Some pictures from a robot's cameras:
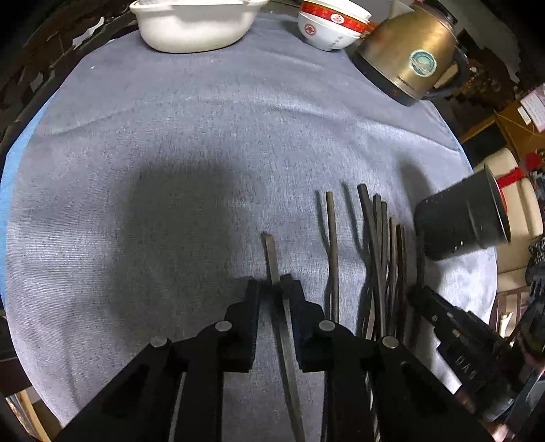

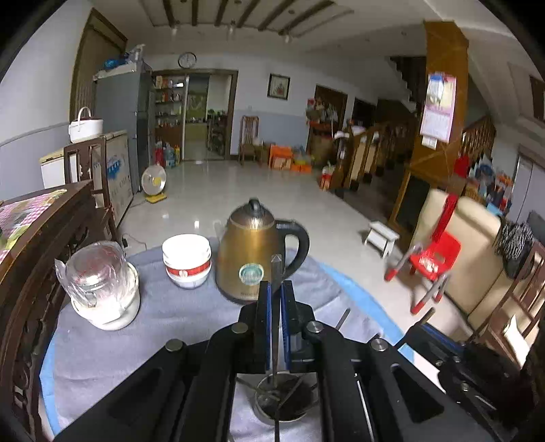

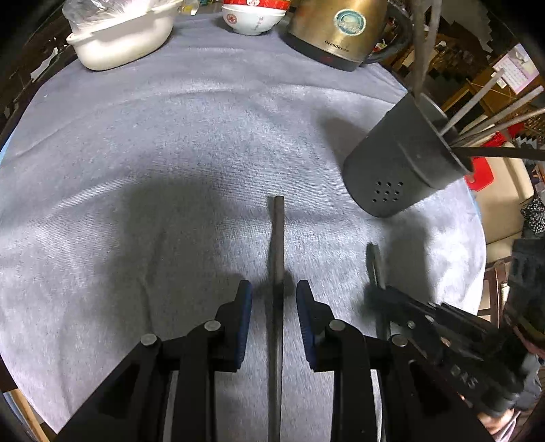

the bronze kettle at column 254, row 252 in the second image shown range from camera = 419mm
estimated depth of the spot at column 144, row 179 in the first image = 124mm
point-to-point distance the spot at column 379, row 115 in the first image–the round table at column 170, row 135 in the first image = 262mm
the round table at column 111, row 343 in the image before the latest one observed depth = 304mm
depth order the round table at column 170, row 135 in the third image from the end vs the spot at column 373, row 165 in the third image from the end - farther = the spot at column 373, row 165 in the third image from the end
